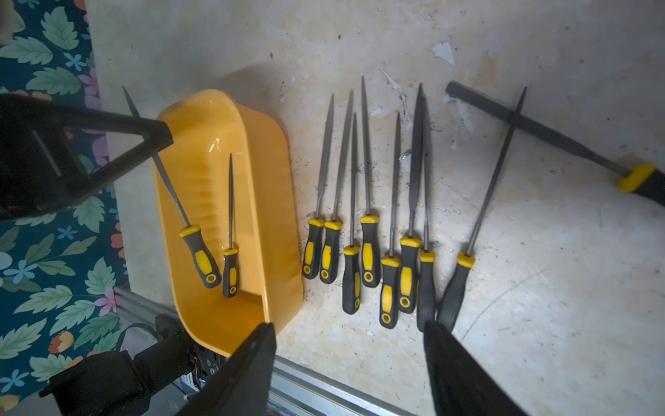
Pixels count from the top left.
- in-plane offset from the gripper axis to the yellow storage box at [273, 179]: 68 millimetres left, then 9 millimetres up
- side offset from the gripper to the files at [369, 251]: 21 millimetres right
- the yellow storage box at [273, 179] forward distance from tips along the gripper's axis: 144 millimetres
- the files at [369, 251] forward distance from tips along the gripper's axis: 107 millimetres
